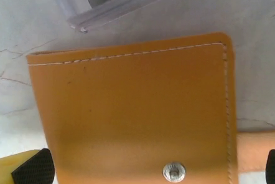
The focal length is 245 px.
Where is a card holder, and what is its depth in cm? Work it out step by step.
Location: (137, 120)
Edge pixels: (45, 133), (236, 126)
Size in the image = √((236 − 45)² + (133 − 126)²) = 191 px
True size ≈ 7.4 cm
Distance from the camera = focal length × true size ÷ size in the image = 245 × 7.4 ÷ 191 = 9.5 cm
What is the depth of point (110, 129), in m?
0.093
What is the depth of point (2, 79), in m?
0.103
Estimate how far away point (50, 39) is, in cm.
9.7
